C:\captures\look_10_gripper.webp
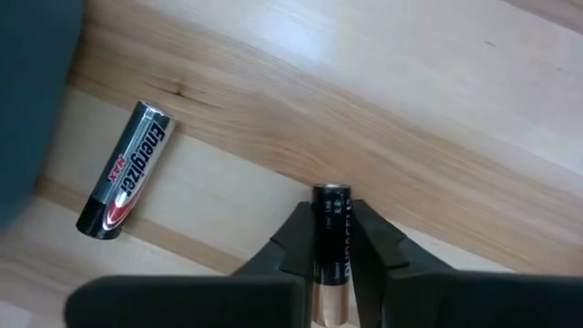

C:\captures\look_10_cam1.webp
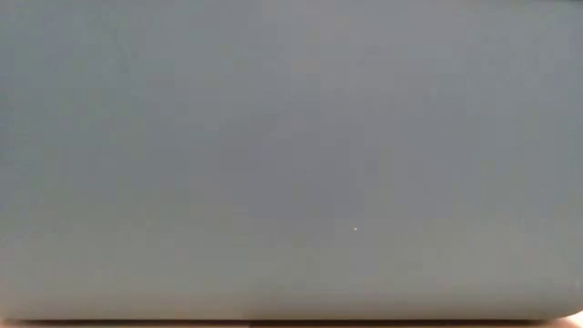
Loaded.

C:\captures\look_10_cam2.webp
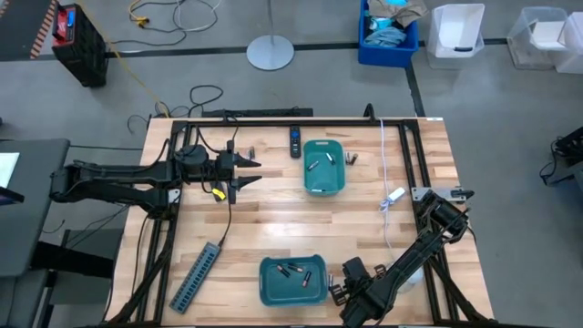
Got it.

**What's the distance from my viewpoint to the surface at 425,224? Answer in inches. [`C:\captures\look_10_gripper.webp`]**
about 4.1 inches

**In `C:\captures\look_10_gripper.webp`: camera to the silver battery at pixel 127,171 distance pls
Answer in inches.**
about 3.7 inches

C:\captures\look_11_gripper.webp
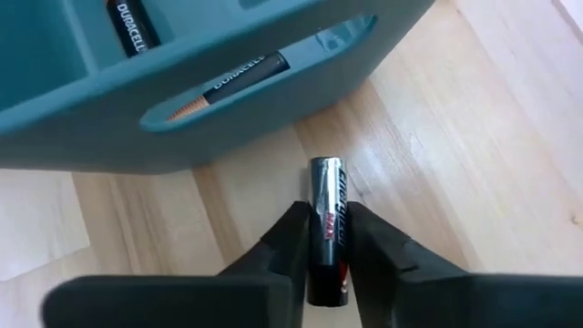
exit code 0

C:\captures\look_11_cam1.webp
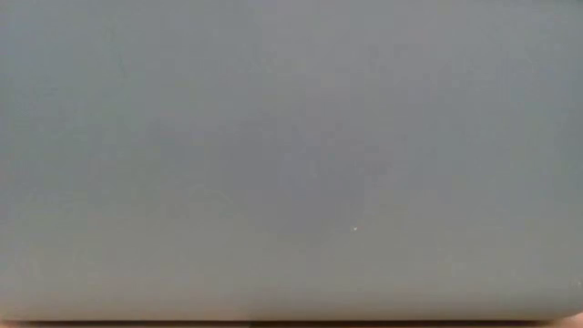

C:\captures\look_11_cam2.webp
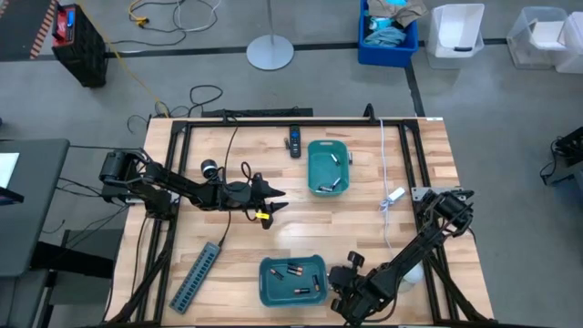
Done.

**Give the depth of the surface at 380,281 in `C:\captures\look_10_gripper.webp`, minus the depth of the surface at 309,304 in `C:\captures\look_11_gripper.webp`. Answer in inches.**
-1.0 inches

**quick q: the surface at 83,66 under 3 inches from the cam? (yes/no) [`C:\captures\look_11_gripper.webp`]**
no

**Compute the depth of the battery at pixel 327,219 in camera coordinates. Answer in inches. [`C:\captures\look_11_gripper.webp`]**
about 3.5 inches

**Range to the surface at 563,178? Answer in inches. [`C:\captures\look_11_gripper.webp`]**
about 4.0 inches

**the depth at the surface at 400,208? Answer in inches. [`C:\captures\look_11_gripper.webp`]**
about 3.9 inches

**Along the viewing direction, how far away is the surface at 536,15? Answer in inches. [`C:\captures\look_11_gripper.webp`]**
about 4.5 inches

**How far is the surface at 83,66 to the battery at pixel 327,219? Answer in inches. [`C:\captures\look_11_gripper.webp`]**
about 3.9 inches

